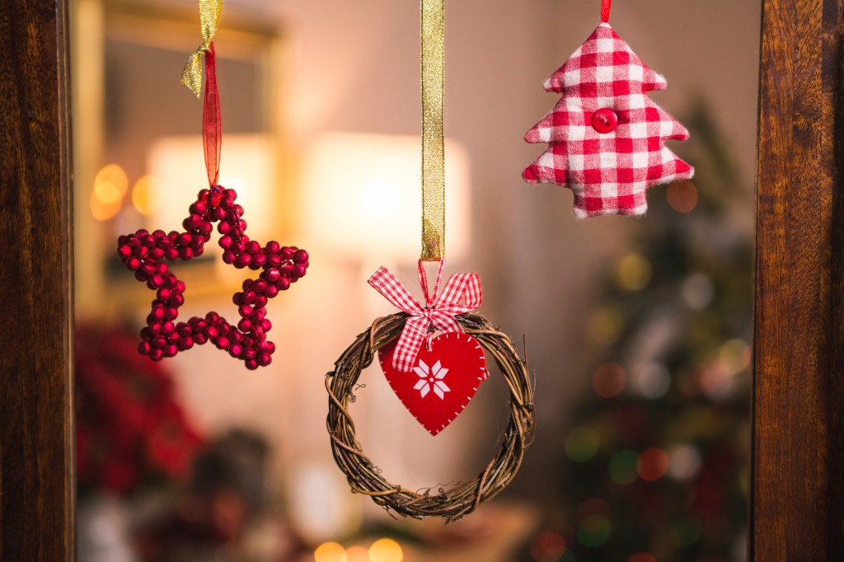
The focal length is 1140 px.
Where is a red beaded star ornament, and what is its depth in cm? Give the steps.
Position in the image: (194, 245)
Endpoints: (208, 48), (211, 342)
Size in the image = sqrt((211 - 208)^2 + (342 - 48)^2) = 294 px
Real size ≈ 14.6 cm
Distance from the camera = focal length * real size / size in the image = 1140 * 14.6 / 294 = 56.6 cm
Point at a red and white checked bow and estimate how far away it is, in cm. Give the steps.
Position in the image: (429, 313)
Endpoints: (392, 355), (477, 273)
Size in the image = sqrt((477 - 392)^2 + (355 - 273)^2) = 118 px
Real size ≈ 5.8 cm
Distance from the camera = focal length * real size / size in the image = 1140 * 5.8 / 118 = 56.0 cm
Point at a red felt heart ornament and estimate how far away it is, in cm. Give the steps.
Position in the image: (438, 378)
Endpoints: (400, 400), (483, 352)
Size in the image = sqrt((483 - 400)^2 + (400 - 352)^2) = 96 px
Real size ≈ 4.7 cm
Distance from the camera = focal length * real size / size in the image = 1140 * 4.7 / 96 = 55.8 cm
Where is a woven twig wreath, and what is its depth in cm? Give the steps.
Position in the image: (426, 496)
Endpoints: (328, 420), (532, 430)
Size in the image = sqrt((532 - 328)^2 + (430 - 420)^2) = 204 px
Real size ≈ 10.0 cm
Distance from the camera = focal length * real size / size in the image = 1140 * 10.0 / 204 = 55.9 cm
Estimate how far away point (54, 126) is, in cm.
60.0
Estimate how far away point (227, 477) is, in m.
0.654
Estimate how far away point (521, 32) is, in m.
0.619
